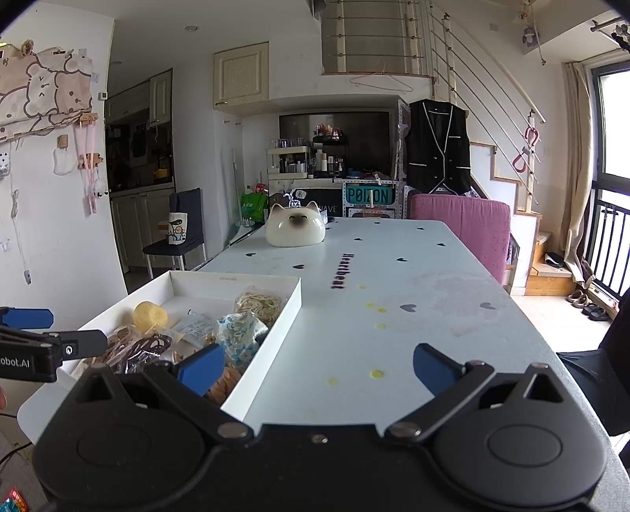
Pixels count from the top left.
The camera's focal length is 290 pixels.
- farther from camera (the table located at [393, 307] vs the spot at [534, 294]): the spot at [534, 294]
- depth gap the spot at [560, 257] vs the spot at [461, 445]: 2.03m
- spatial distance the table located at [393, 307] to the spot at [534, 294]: 2.30m
